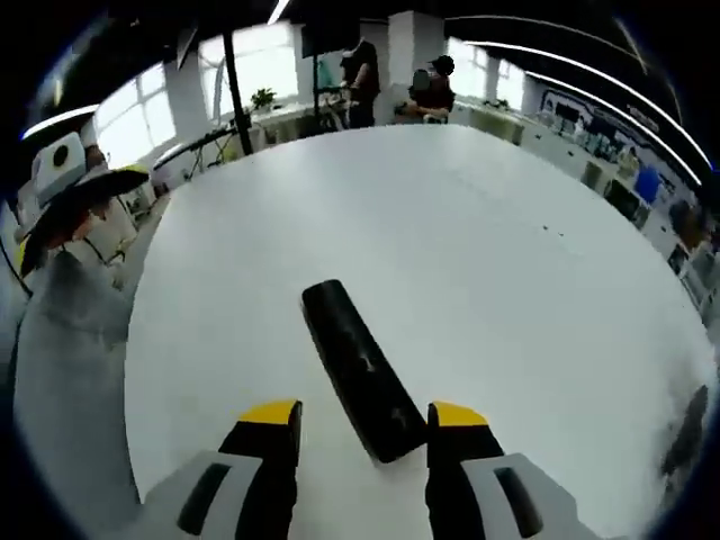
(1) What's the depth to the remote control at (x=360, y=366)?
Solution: Roughly 149 mm.
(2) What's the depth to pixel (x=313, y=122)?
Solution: Roughly 1619 mm.
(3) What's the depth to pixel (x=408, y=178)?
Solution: Roughly 379 mm.
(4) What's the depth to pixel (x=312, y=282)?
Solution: Roughly 230 mm.
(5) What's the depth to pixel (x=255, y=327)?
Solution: Roughly 198 mm.
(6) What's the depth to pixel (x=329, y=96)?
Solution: Roughly 1488 mm.
